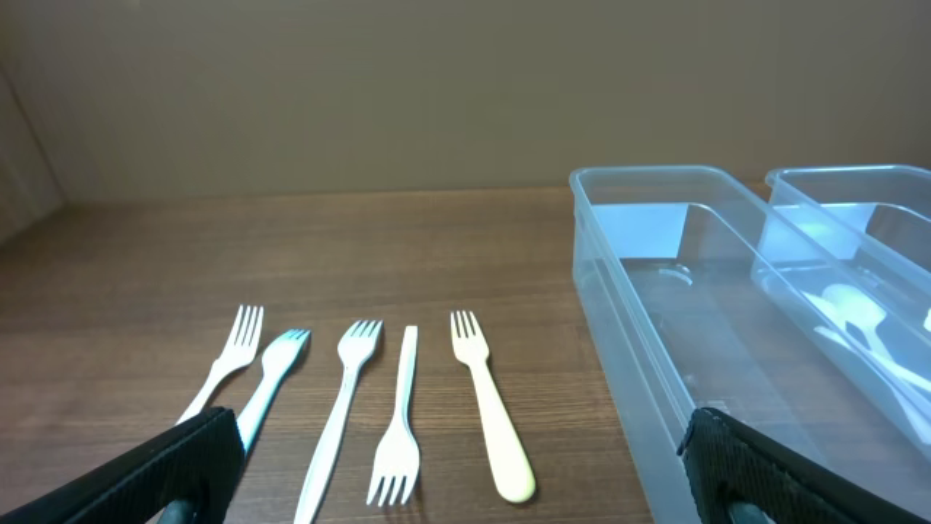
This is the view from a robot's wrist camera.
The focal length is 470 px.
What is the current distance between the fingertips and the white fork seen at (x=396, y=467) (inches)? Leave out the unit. 8.0
